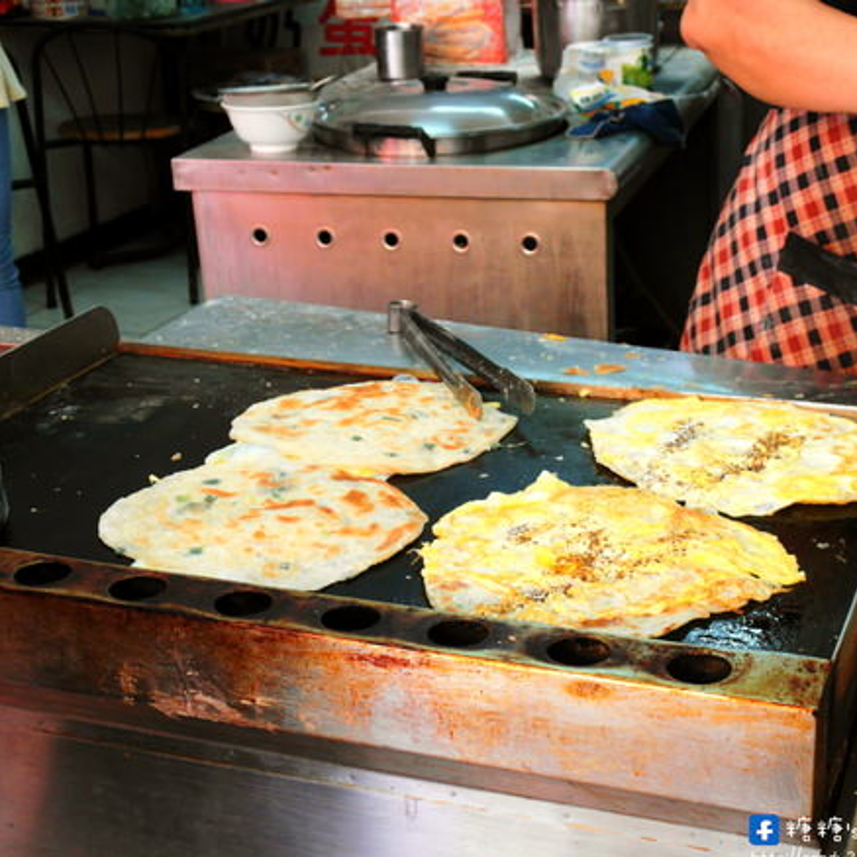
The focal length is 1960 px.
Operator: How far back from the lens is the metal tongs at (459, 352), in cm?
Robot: The camera is 140.7 centimetres from the metal tongs at (459, 352).
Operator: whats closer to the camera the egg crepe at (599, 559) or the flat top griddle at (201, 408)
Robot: The egg crepe, it seems.
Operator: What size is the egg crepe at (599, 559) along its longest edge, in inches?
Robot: Somewhere around 9.0 inches.
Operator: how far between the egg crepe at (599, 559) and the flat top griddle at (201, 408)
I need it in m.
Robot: Around 0.339 metres.
